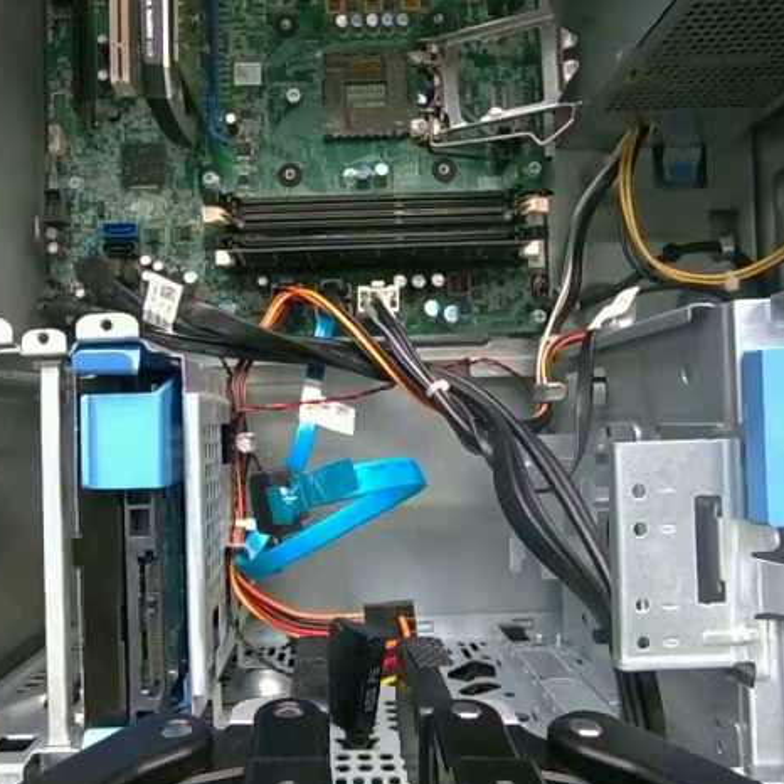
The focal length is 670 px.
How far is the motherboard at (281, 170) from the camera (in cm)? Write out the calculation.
Real span ≈ 24.3 cm
Edge pixels: (49, 170), (547, 170)
Apparent span = 547 - 49 = 498 px
Distance from the camera = focal length * real span / apparent span = 670 * 24.3 / 498 = 32.7 cm
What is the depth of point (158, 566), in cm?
19.1
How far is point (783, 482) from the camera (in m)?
0.166
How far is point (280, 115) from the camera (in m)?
0.325
